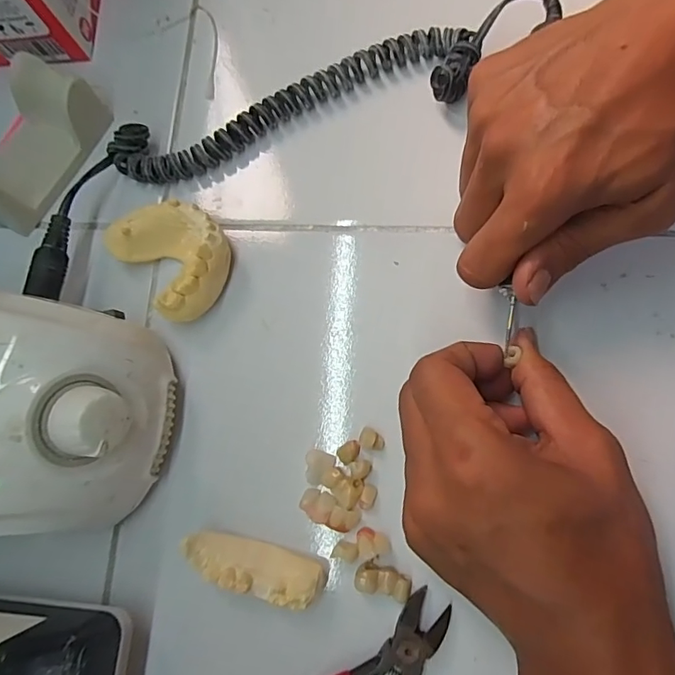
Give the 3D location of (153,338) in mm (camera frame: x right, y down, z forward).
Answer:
(-93, 1, 252)

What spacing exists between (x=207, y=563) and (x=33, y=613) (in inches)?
2.80

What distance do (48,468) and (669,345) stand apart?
29.4 cm

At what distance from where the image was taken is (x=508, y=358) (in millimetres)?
223

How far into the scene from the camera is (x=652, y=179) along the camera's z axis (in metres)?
0.18

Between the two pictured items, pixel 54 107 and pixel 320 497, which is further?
pixel 54 107

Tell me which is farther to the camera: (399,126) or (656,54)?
(399,126)

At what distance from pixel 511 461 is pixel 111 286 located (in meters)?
0.24

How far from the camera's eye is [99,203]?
29.4 centimetres

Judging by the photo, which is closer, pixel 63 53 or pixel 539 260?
pixel 539 260

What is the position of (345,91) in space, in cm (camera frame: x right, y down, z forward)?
(0.5, -14.8, 28.9)

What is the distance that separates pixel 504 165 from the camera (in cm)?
19.9

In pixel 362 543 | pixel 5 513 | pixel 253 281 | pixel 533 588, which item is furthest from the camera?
pixel 253 281

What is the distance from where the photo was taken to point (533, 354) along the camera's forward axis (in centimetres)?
21.8

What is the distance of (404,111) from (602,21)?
116 millimetres

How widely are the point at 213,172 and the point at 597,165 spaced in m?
0.21

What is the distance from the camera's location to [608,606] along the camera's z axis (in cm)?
15.8

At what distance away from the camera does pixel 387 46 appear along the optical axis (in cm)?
27.7

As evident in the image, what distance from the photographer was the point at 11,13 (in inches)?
11.11

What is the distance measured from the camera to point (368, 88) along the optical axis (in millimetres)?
289

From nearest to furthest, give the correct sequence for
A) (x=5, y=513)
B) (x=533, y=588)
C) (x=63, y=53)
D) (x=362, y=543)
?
1. (x=533, y=588)
2. (x=5, y=513)
3. (x=362, y=543)
4. (x=63, y=53)

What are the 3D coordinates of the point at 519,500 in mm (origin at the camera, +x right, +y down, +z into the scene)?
(62, 55, 160)

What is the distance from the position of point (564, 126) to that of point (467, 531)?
159 millimetres
